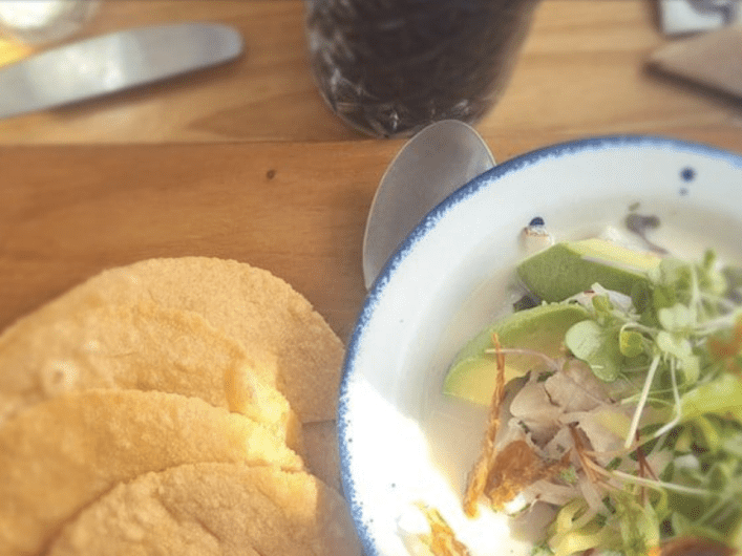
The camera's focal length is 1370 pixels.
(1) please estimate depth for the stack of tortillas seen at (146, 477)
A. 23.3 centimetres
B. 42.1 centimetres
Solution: B. 42.1 centimetres
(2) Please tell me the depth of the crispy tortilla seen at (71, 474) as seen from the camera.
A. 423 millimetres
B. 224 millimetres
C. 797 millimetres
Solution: A. 423 millimetres
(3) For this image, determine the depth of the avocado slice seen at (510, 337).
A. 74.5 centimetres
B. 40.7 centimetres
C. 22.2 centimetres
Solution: B. 40.7 centimetres
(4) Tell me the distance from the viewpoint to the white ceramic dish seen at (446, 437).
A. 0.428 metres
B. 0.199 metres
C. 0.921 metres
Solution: A. 0.428 metres
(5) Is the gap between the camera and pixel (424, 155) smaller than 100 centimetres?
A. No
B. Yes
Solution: B. Yes
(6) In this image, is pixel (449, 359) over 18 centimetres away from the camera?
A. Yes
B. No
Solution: A. Yes
